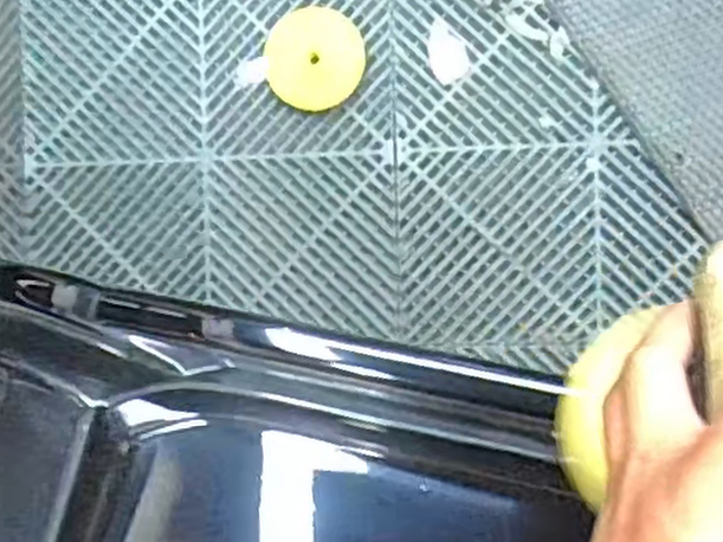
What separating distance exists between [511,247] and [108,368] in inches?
20.15

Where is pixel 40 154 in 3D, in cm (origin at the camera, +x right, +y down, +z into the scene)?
(-34.1, -12.4, 93.6)

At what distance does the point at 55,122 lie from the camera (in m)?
0.936

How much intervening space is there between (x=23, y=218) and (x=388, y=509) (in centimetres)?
49.7

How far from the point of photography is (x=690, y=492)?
0.271 meters

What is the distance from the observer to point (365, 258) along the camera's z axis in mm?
918

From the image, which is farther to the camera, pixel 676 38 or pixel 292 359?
pixel 676 38

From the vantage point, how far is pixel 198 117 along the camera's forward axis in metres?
0.929

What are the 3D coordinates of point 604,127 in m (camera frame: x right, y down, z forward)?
(0.237, -0.141, 0.888)

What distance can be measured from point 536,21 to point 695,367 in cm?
63.8

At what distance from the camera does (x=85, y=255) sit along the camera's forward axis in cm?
93.4

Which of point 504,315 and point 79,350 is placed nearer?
point 79,350

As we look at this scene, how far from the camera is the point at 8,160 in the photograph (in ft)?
3.071

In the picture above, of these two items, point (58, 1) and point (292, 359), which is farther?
point (58, 1)

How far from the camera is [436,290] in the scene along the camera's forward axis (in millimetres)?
908

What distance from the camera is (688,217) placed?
87.7 centimetres

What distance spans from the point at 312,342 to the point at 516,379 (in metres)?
0.111

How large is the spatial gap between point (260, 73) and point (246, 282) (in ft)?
0.706

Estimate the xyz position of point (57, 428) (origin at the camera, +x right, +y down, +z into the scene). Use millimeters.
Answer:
(-163, 85, 473)

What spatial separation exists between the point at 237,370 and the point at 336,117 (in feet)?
1.588

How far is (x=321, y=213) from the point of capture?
0.922m
